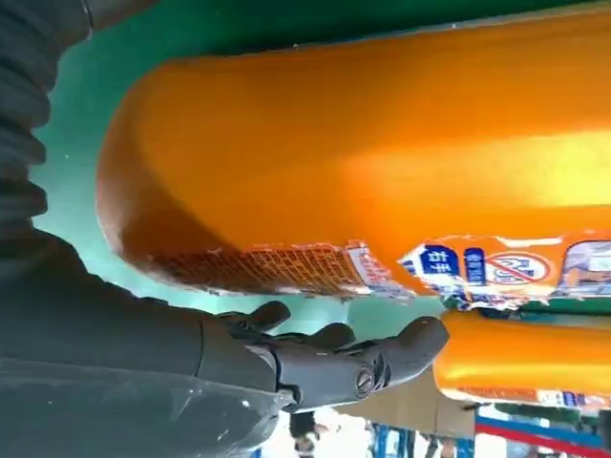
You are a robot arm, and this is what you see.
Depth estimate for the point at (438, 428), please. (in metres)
0.718
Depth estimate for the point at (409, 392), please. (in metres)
0.755
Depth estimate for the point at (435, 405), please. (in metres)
0.721
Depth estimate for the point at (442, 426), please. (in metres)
0.724
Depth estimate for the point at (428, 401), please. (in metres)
0.731
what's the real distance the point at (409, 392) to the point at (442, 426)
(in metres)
0.080
